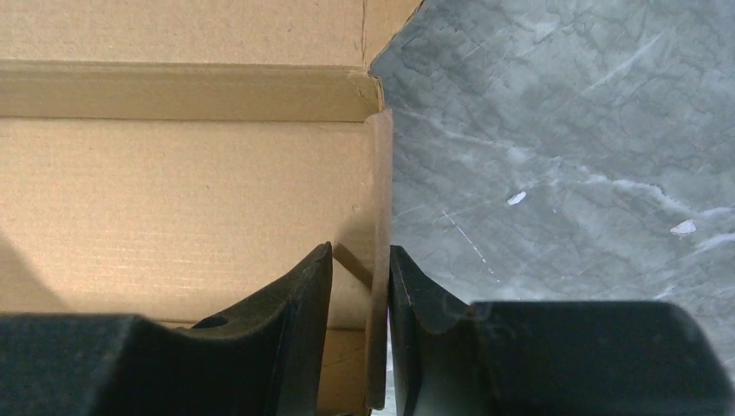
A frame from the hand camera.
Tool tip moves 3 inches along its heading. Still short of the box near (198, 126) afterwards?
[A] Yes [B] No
[B]

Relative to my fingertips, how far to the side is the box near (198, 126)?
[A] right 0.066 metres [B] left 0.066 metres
[B]

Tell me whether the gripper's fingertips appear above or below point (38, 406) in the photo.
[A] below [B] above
[B]

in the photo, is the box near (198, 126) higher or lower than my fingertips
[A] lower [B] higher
[B]

